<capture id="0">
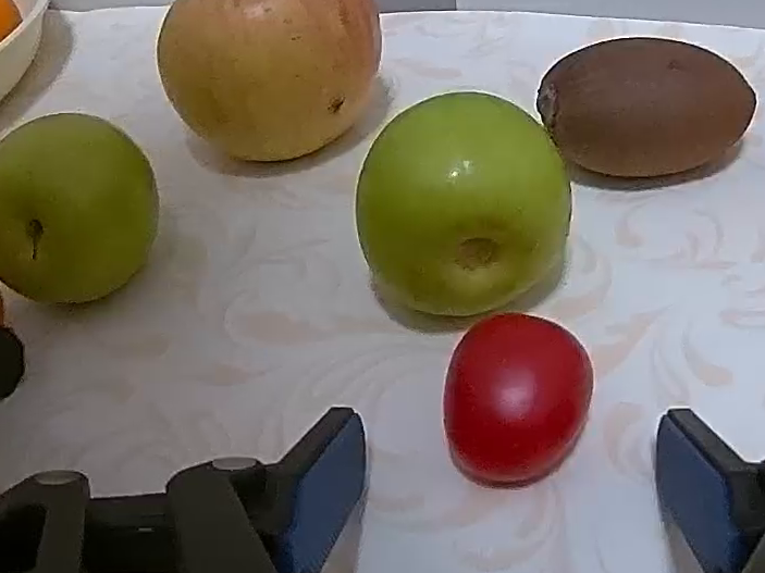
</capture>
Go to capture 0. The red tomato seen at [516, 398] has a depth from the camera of 15.5 cm.
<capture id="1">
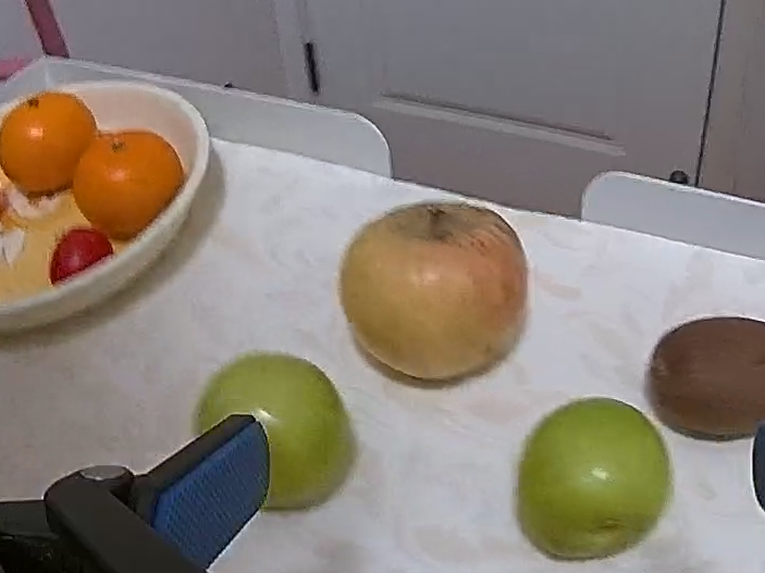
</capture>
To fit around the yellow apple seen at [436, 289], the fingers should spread 7.2 cm.
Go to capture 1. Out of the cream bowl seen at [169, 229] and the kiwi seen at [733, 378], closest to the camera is the kiwi.
